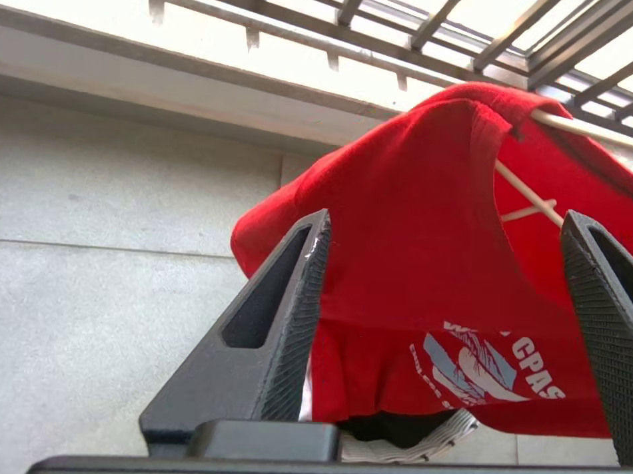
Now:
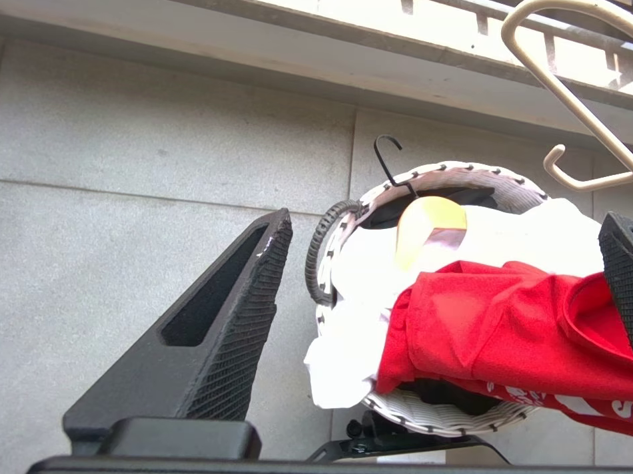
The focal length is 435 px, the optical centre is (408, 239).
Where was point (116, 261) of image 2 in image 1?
[14, 315]
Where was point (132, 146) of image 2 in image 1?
[38, 190]
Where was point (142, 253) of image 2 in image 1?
[48, 306]
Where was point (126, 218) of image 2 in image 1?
[29, 267]
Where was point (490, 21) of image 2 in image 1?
[409, 80]
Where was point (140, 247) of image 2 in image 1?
[45, 299]
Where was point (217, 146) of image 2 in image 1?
[136, 191]
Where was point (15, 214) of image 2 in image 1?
out of view
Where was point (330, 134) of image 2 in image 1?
[256, 179]
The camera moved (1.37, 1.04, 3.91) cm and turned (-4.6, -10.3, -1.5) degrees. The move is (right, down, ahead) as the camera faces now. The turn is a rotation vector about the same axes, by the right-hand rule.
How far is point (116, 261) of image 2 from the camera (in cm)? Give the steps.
Match in image 1: (14, 315)
Lens distortion: too large to triangulate
Depth by eye: about 74.7 cm
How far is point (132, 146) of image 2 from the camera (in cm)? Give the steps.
Match in image 1: (38, 190)
Lens distortion: too large to triangulate
Depth by eye: about 77.9 cm
